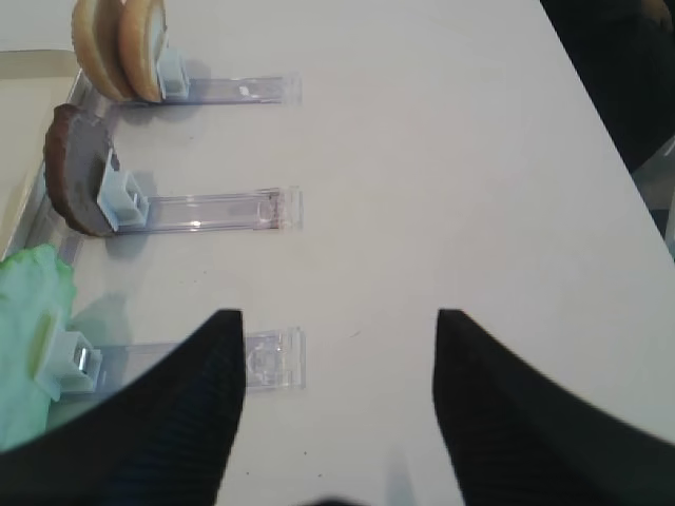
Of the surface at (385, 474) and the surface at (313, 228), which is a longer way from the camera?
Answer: surface at (313, 228)
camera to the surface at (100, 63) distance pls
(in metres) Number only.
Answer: 0.364
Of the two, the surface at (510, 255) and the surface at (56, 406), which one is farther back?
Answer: surface at (510, 255)
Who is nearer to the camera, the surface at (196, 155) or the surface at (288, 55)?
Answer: surface at (196, 155)
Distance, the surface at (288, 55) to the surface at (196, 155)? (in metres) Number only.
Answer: 0.150
